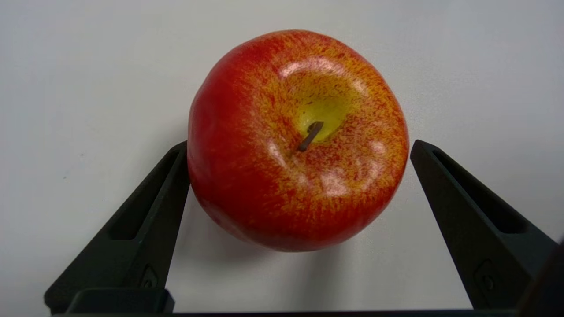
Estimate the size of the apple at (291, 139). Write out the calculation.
True size ~ 6.7 cm
Opposite edges: (190, 110), (403, 172)
Size in pixels = sqrt((403 - 190)**2 + (172 - 110)**2) = 222 px
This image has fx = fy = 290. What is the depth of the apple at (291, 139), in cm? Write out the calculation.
Distance = focal length * true size / size in pixels = 290 * 6.7 / 222 = 8.8 cm
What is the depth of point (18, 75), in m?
0.131
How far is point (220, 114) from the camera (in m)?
0.077
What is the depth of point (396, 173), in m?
0.085
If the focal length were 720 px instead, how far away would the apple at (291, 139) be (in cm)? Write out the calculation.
Distance = focal length * true size / size in pixels = 720 * 6.7 / 222 = 21.7 cm
